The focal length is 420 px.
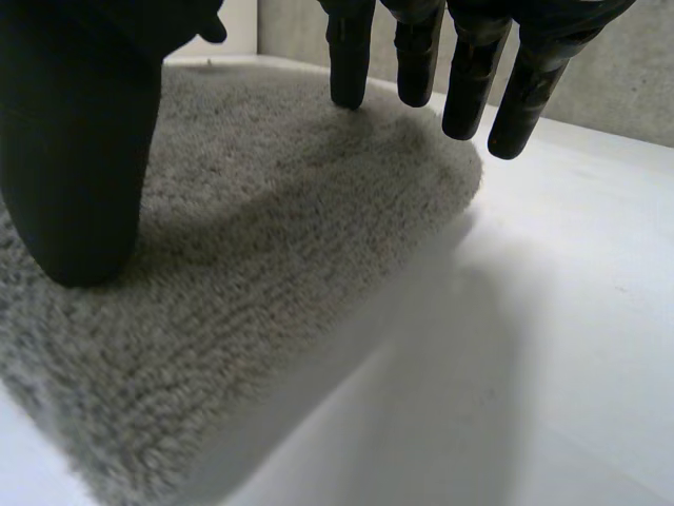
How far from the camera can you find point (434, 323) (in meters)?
0.176

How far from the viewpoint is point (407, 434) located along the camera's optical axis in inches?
5.27

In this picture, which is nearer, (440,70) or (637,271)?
(637,271)

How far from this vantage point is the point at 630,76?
506 millimetres

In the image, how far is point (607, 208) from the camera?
0.287 m

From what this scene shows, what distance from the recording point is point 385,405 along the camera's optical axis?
14.2 cm

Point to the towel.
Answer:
[264, 232]

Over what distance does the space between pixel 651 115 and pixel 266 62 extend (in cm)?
60.4

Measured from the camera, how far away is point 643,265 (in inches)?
8.83

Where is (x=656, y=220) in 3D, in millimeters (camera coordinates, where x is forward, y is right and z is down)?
(278, 219, -19)

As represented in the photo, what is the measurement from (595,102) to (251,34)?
0.638 metres

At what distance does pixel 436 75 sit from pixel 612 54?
0.776ft

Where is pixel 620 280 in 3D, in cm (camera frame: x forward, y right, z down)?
(20.9, 14.6, 1.6)

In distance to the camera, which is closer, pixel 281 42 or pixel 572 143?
pixel 572 143

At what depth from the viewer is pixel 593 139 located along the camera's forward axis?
0.490 meters

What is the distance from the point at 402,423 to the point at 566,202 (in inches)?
8.83

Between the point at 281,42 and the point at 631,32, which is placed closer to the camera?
the point at 631,32

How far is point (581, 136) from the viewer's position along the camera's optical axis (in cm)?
49.6
